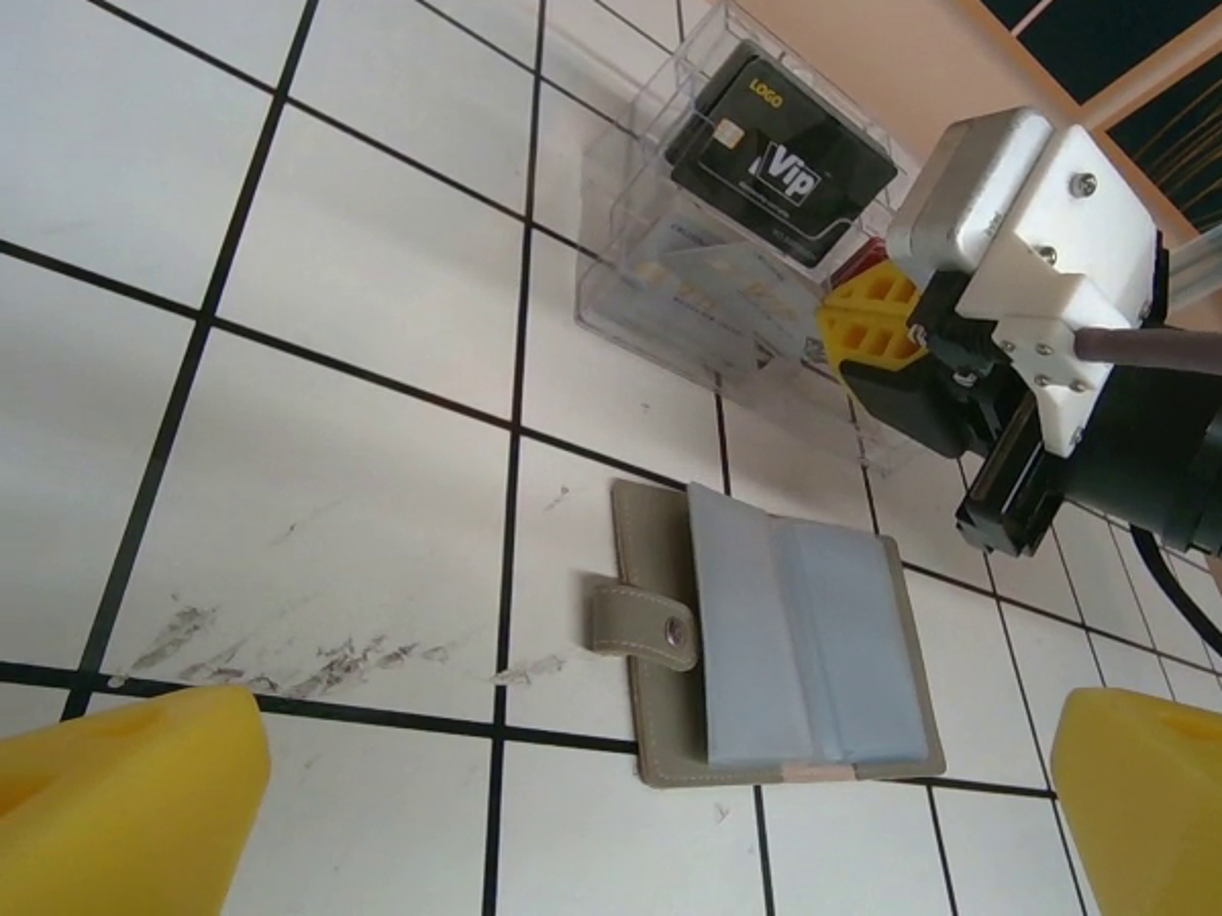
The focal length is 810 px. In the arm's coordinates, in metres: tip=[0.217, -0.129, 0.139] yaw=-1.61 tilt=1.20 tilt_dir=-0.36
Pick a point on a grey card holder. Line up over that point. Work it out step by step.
Grey card holder: pixel (645, 615)
Going straight down, the gripper lands at: (277, 854)
Error right in the picture ≈ 0.089 m
Error up in the picture ≈ 0.076 m
Picture right, in the arm's axes = (cos(yaw), sin(yaw)) = (cos(-1.61), sin(-1.61)) = (-0.039, -0.999)
Picture up, in the arm's axes = (-sin(yaw), cos(yaw)) = (0.999, -0.039)
Move = error right * picture right + error up * picture up = 0.089 * (-0.039, -0.999) + 0.076 * (0.999, -0.039) = (0.072, -0.092) m
Goal = tip + move = (0.217, -0.129) + (0.072, -0.092) = (0.289, -0.221) m
Length of the move = sqrt(0.072^2 + (-0.092)^2) = 0.117 m
Lined up already (within 0.02 m)? 0.117 >= 0.02, so no
